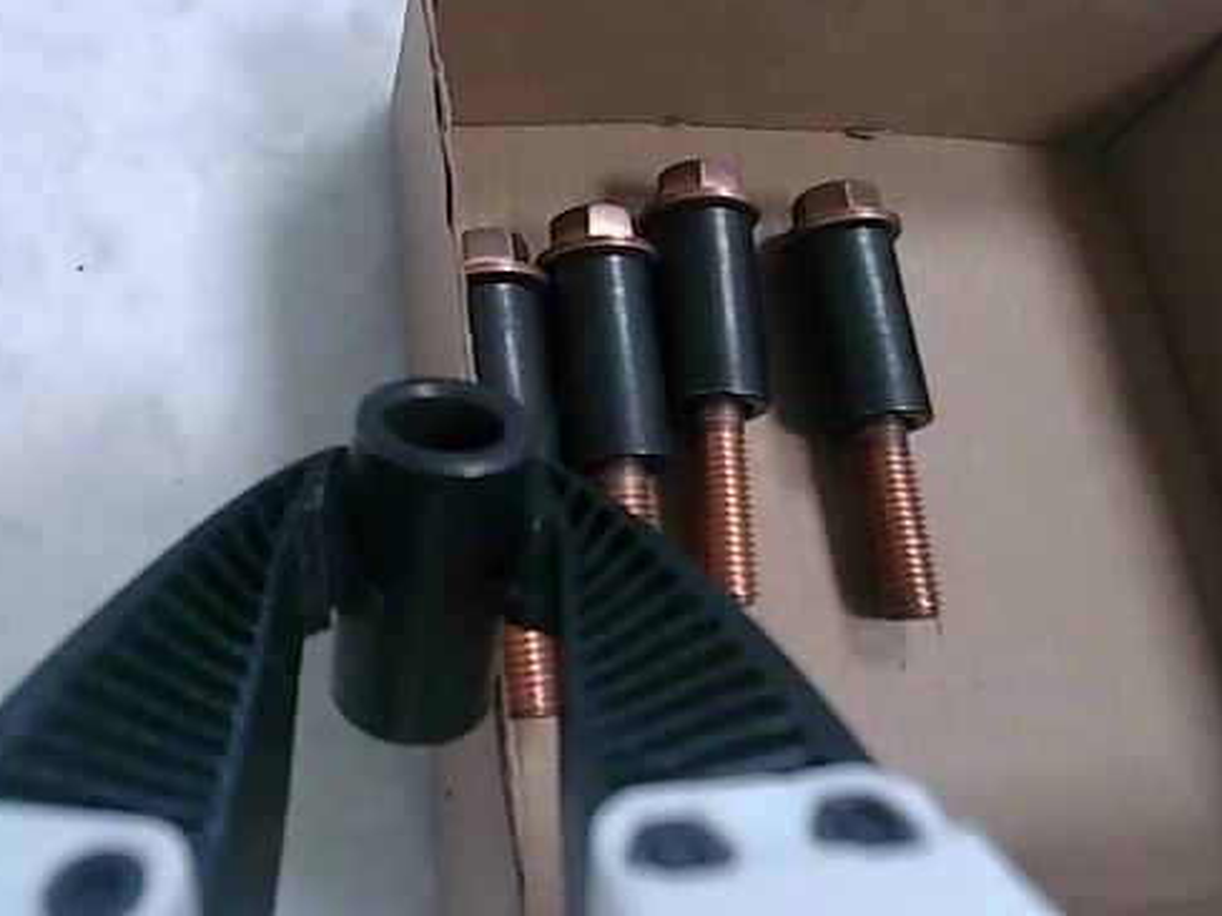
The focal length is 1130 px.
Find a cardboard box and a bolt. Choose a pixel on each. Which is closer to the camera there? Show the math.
Cardboard box: at (1052, 106), depth: about 22.7 cm
Bolt: at (846, 232), depth: about 20.5 cm
Compare the depths: 20.5 < 22.7
Answer: bolt
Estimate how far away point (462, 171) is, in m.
0.21
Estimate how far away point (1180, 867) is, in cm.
18.5
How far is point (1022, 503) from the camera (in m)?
0.21
